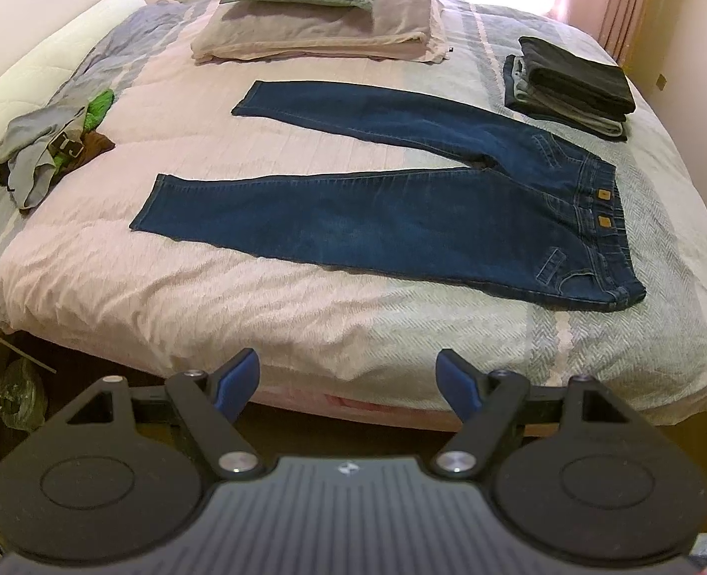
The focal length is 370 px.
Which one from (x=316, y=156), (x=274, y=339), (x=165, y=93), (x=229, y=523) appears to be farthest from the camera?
(x=165, y=93)

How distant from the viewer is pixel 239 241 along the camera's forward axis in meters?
0.567

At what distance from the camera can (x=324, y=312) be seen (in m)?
0.507

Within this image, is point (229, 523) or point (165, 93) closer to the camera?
point (229, 523)

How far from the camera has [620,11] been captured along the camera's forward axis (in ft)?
4.326

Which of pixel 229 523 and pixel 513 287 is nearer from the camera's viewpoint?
pixel 229 523

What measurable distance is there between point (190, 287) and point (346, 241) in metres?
0.245

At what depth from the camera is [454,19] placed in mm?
1023

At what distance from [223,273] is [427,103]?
0.561 metres

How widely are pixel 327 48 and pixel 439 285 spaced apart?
786 millimetres

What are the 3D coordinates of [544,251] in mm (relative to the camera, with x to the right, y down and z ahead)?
(306, -56, 548)

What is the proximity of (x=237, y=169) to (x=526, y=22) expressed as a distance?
3.982ft

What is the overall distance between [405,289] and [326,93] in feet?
1.752

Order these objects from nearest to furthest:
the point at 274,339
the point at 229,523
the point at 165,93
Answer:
1. the point at 229,523
2. the point at 274,339
3. the point at 165,93

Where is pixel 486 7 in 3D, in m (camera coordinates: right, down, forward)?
(0.529, -1.101, 1.109)

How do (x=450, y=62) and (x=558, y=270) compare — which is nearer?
(x=558, y=270)

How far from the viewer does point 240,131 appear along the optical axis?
728 mm

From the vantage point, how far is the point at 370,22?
2.838 feet

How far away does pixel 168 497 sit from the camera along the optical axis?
5.1 cm

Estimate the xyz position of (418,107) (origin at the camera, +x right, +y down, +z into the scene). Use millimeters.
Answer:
(142, -390, 742)

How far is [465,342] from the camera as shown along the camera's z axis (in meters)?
0.484

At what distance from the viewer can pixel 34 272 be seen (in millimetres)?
546

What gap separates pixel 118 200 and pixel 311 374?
0.519 metres
